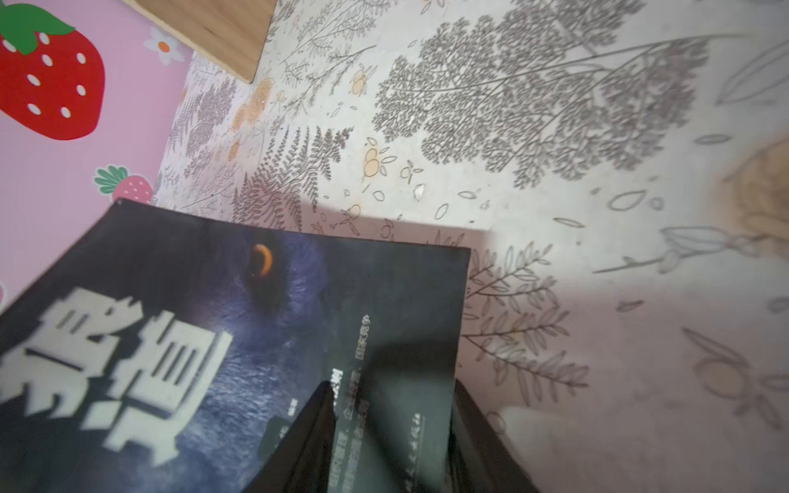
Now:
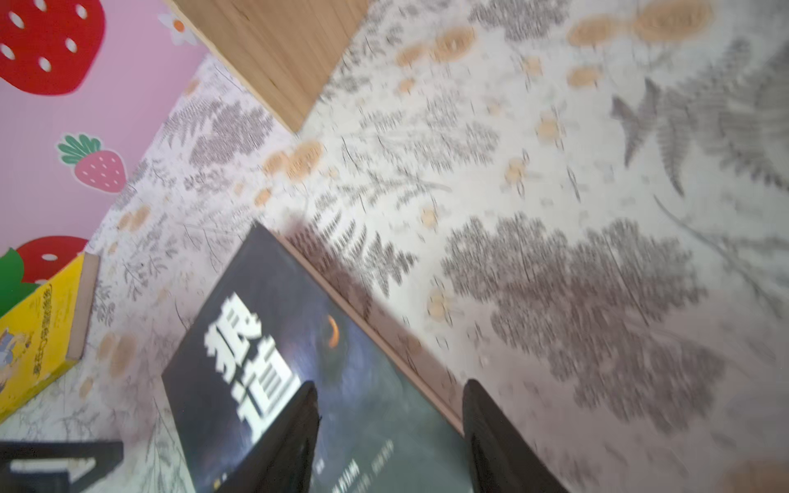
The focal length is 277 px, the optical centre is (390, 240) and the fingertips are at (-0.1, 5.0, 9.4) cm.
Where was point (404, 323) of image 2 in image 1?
[345, 197]
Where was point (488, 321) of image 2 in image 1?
[419, 151]
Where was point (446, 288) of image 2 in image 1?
[378, 141]
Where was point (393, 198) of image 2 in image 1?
[328, 87]
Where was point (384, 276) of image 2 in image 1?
[326, 162]
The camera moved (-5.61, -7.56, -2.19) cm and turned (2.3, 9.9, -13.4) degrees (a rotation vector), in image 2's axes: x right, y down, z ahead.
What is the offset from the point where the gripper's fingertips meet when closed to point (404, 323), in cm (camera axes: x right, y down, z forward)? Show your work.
In image 1: (345, 197)
Lens distortion: small
Without the rotation = (345, 197) rotated by (-2.3, -9.9, 13.4) degrees = (305, 191)
Shift in y = 191 - 323 = -132 px
Pixels from centre = 191 - 240 = -49 px
Depth = (focal length · move down - pixels from centre · move ahead) / shift = (277 · (-7.56) - (-49) · (-2.19)) / (-132) = (-2094.12 - 107.31) / (-132) = -2201.43 / (-132) = 16.7 cm
Right of the camera ≈ 0.9 cm
Down from the camera ≈ 4.7 cm
From the fingertips = (right, down, depth) - fingertips = (0.9, 4.7, 16.7) - (-0.1, 5.0, 9.4) = (1.0, -0.3, 7.3) cm
If I closed now, would that point be between the fingertips? no
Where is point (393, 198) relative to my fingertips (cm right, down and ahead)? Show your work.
In image 1: (328, 87)
Lens distortion: small
Without the rotation = (328, 87) rotated by (-2.3, -9.9, 13.4) degrees = (315, 79)
Shift in y = 79 - 198 = -119 px
Pixels from centre = 79 - 240 = -161 px
Depth = (focal length · move down - pixels from centre · move ahead) / shift = (277 · (-7.56) - (-161) · (-2.19)) / (-119) = (-2094.12 - 352.59) / (-119) = -2446.71 / (-119) = 20.6 cm
Right of the camera ≈ 0.2 cm
Down from the camera ≈ -2.9 cm
From the fingertips = (right, down, depth) - fingertips = (0.2, -2.9, 20.6) - (-0.1, 5.0, 9.4) = (0.3, -7.9, 11.2) cm
If I closed now, would that point be between the fingertips? no
